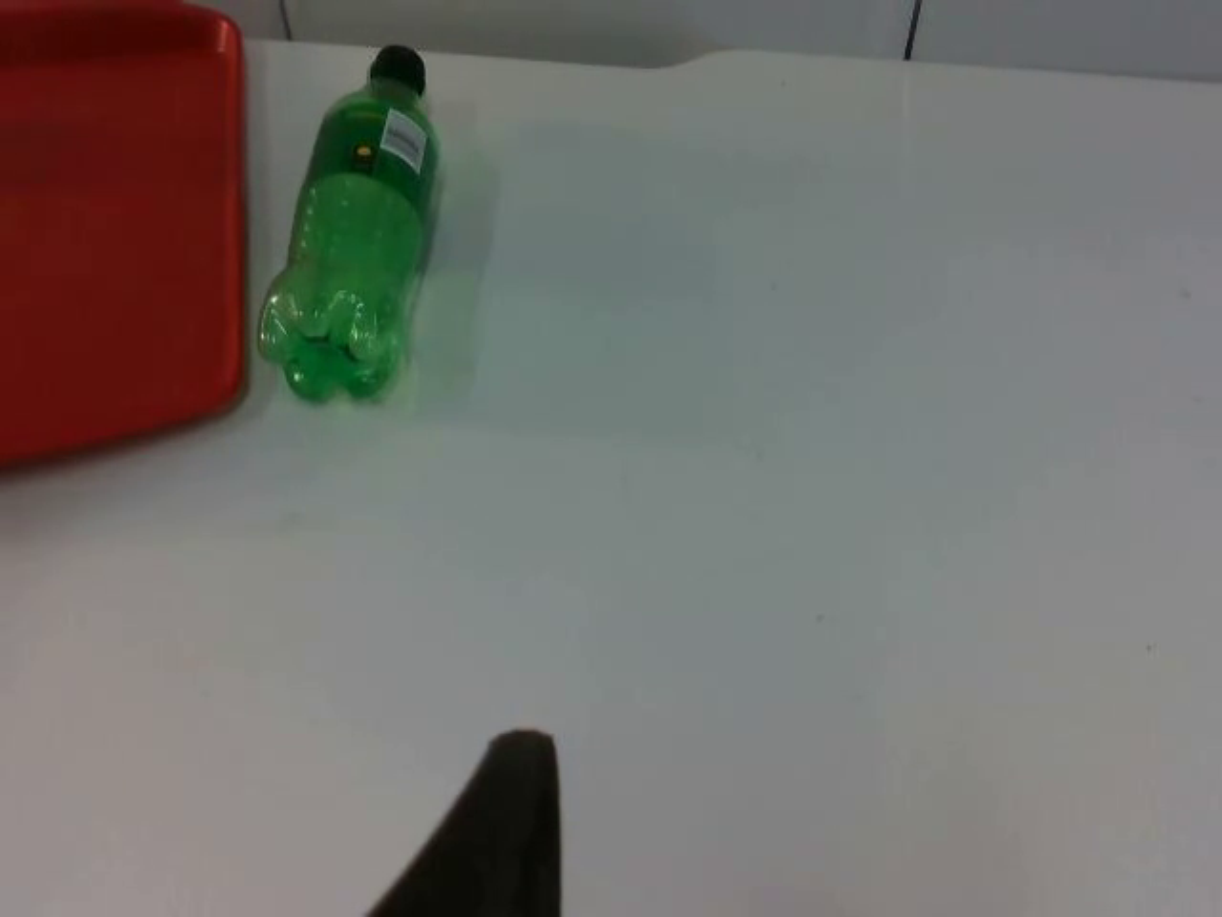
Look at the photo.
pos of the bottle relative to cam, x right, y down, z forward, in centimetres [-11.6, -7.3, 49.2]
